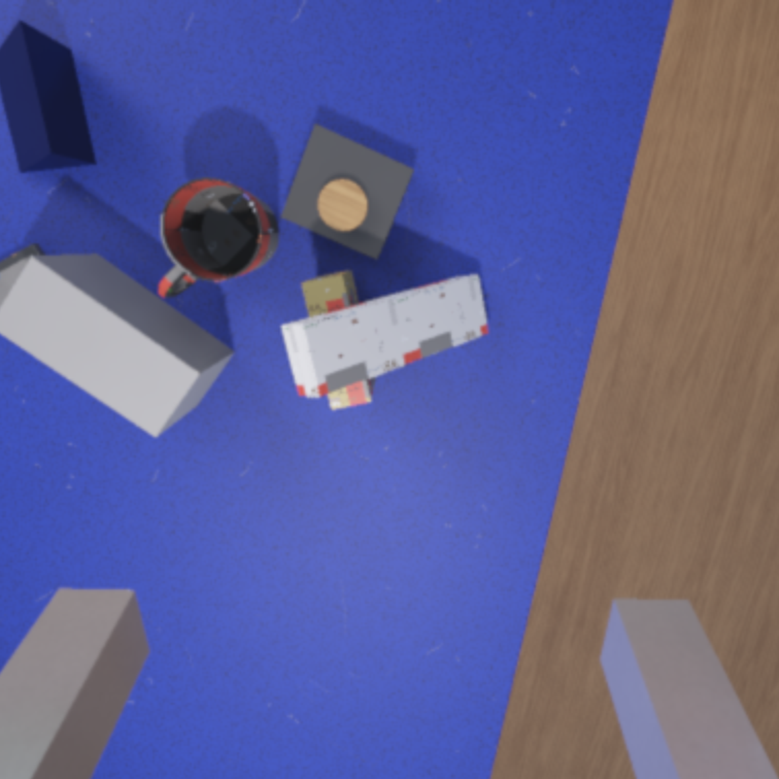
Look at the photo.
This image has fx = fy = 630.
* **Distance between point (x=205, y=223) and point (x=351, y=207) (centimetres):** 13 cm
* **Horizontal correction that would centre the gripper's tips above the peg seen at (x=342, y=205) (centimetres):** 10 cm
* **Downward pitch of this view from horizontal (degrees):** 77 deg
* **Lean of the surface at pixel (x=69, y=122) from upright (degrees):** 0 deg
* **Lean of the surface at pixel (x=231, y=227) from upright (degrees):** 90 deg
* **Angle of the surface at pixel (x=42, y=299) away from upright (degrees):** 90 deg
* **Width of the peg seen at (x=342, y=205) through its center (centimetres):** 4 cm
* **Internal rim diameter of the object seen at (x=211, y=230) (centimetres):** 7 cm
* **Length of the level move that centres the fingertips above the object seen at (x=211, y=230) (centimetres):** 15 cm
